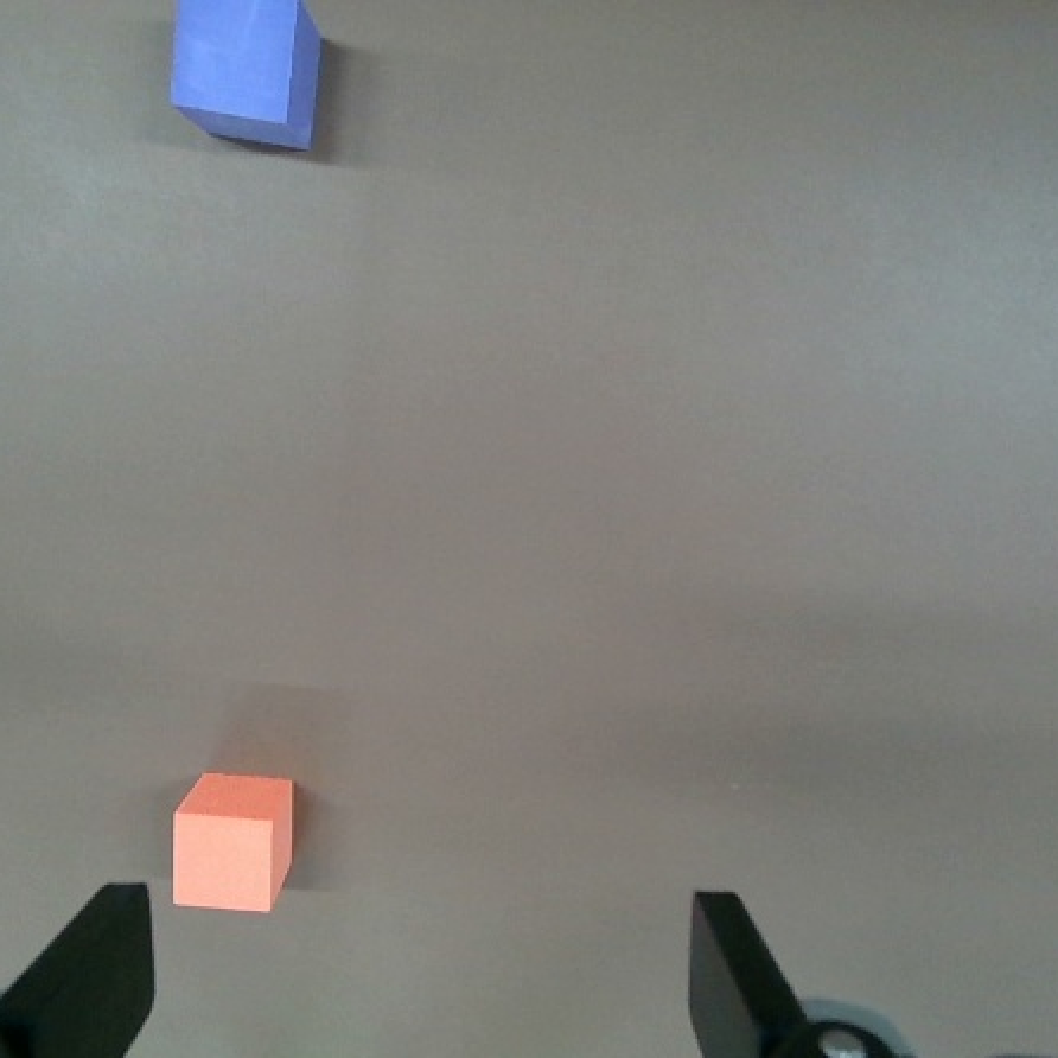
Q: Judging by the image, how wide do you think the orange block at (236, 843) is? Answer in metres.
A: 0.074
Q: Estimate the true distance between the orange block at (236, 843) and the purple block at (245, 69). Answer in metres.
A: 0.431
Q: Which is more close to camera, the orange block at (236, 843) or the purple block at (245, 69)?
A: purple block
